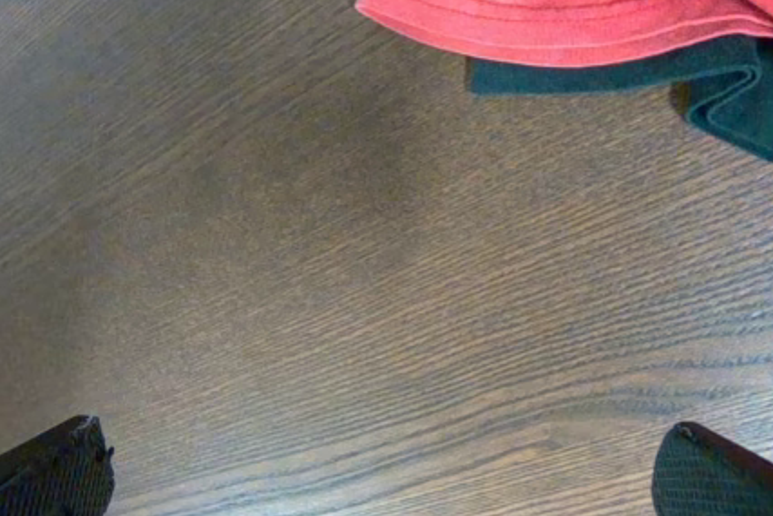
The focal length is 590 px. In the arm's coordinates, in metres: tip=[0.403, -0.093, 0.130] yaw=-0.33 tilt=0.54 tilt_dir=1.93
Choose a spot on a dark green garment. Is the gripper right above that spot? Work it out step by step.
Dark green garment: pixel (768, 102)
Where the gripper would land: (514, 320)
Gap right in the picture ≈ 0.081 m
Gap up in the picture ≈ 0.076 m
Picture right, in the arm's axes = (cos(yaw), sin(yaw)) = (cos(-0.33), sin(-0.33)) = (0.946, -0.324)
Picture up, in the arm's axes = (-sin(yaw), cos(yaw)) = (0.324, 0.946)
Move = gap right * picture right + gap up * picture up = 0.081 * (0.946, -0.324) + 0.076 * (0.324, 0.946) = (0.101, 0.046) m
Goal = tip + move = (0.403, -0.093) + (0.101, 0.046) = (0.504, -0.047) m
Length of the move = sqrt(0.101^2 + 0.046^2) = 0.111 m
Lined up (within 0.02 m)? 0.111 >= 0.02, so no
